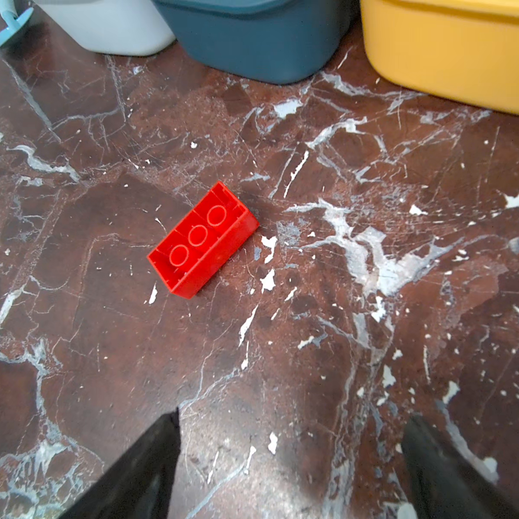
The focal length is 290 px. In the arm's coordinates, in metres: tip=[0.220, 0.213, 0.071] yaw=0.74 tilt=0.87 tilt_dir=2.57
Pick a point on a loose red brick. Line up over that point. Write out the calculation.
Loose red brick: at (203, 239)
Going straight down, the gripper lands at: (319, 410)
Offset right in the picture ≈ -0.066 m
Offset up in the picture ≈ 0.090 m
Picture right, in the arm's axes = (cos(yaw), sin(yaw)) = (cos(0.74), sin(0.74)) = (0.738, 0.674)
Picture up, in the arm's axes = (-sin(yaw), cos(yaw)) = (-0.674, 0.738)
Move = offset right × picture right + offset up × picture up = -0.066 × (0.738, 0.674) + 0.090 × (-0.674, 0.738) = (-0.109, 0.022) m
New position = tip + move = (0.220, 0.213) + (-0.109, 0.022) = (0.111, 0.235) m
Length of the move = √((-0.109)² + 0.022²) = 0.111 m
Lined up before moving (within 0.02 m)? 0.111 ≥ 0.02, so no
